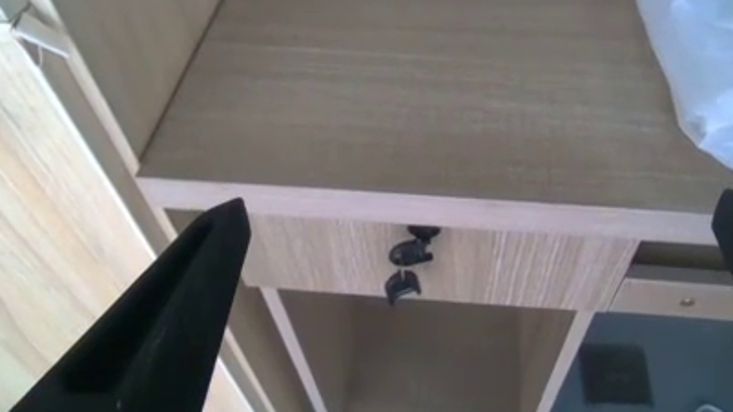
Not the pixel distance, the real one: how far is the spot at (x=119, y=352) from the spot at (x=101, y=230)? No need to be exact. Tell me briefly.
Roughly 35 cm.
Not the pixel distance, the real one: how far is the spot at (x=30, y=285) from the spot at (x=188, y=378)? No need to be exact. Tell me briefly.
Roughly 44 cm.
Not the pixel distance, the real one: how far is the spot at (x=467, y=53) from the spot at (x=535, y=217)? No need to be exact. Tell me briefly.
Roughly 14 cm.
